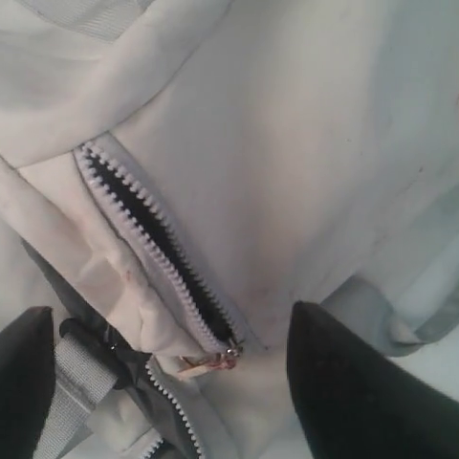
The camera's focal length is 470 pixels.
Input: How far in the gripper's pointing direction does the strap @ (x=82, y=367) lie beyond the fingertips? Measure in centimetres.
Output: 10.1 centimetres.
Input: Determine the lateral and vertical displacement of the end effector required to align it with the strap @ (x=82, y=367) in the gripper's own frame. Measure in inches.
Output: Left: 1.7 inches / down: 3.6 inches.
